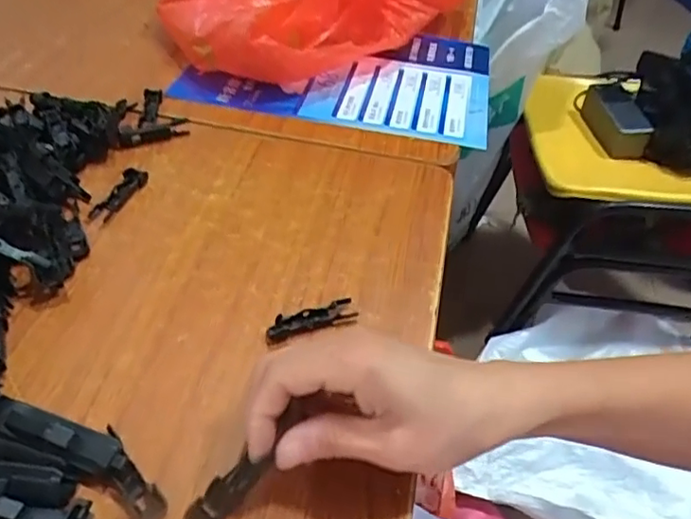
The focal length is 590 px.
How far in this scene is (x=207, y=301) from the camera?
1.190 ft

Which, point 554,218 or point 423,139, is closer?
point 423,139

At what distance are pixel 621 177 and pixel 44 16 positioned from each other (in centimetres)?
78.9

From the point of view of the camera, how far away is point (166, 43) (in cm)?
59.5

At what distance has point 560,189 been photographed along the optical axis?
2.585ft

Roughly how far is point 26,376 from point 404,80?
0.434 metres

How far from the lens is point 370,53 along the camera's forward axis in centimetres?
59.5

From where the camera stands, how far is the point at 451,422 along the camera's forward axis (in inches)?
10.03

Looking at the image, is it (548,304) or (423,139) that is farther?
(548,304)

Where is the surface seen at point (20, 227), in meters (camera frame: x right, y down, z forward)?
(-0.197, -0.019, 0.358)

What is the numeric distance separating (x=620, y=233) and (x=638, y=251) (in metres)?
0.047

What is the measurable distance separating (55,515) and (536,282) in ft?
2.488

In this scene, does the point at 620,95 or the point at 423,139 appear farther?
the point at 620,95

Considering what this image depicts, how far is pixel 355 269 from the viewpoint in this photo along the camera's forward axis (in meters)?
0.387

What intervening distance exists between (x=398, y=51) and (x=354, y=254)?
0.993ft

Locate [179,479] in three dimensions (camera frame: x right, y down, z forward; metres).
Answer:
(-0.079, 0.105, 0.281)

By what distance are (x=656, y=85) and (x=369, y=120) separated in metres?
0.638

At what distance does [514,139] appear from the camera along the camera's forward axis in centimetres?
103.1

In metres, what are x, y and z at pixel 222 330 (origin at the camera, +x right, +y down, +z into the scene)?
(-0.072, 0.041, 0.348)

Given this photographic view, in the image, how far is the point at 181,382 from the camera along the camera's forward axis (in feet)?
1.054

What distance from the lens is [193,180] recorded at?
445 millimetres

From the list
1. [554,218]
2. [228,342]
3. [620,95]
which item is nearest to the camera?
[228,342]

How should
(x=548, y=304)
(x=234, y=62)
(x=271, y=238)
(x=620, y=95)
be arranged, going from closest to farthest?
(x=271, y=238) < (x=234, y=62) < (x=548, y=304) < (x=620, y=95)
